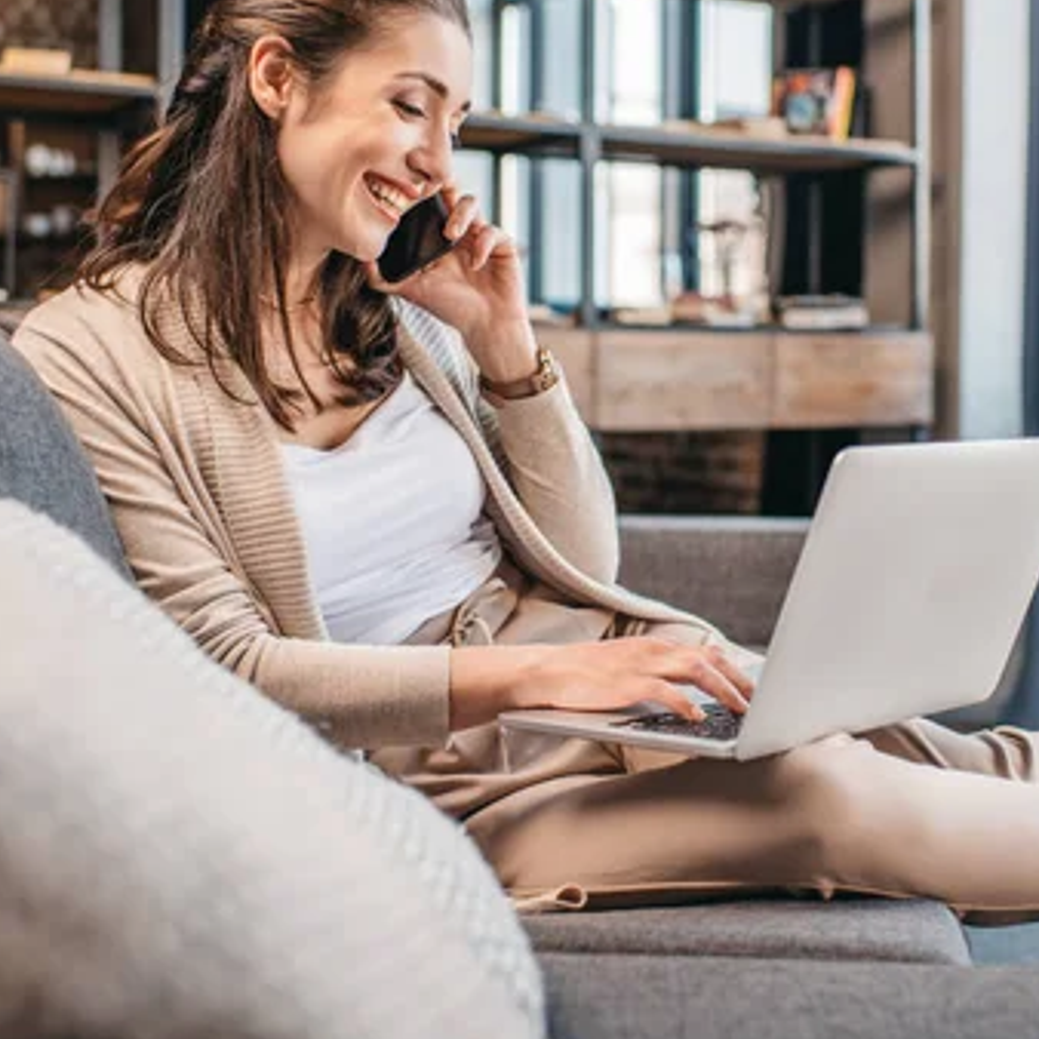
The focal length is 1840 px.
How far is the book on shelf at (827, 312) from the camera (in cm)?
382.2
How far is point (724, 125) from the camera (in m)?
3.791
